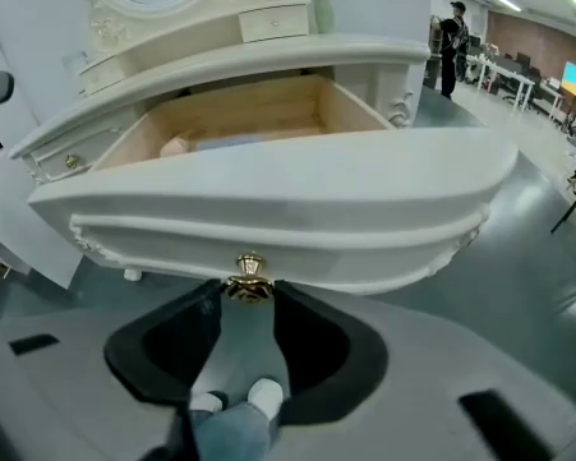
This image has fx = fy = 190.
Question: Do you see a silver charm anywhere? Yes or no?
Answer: No

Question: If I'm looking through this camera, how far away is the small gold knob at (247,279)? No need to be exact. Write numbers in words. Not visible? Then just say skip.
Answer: Nine centimetres

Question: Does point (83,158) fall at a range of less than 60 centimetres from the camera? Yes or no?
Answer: Yes

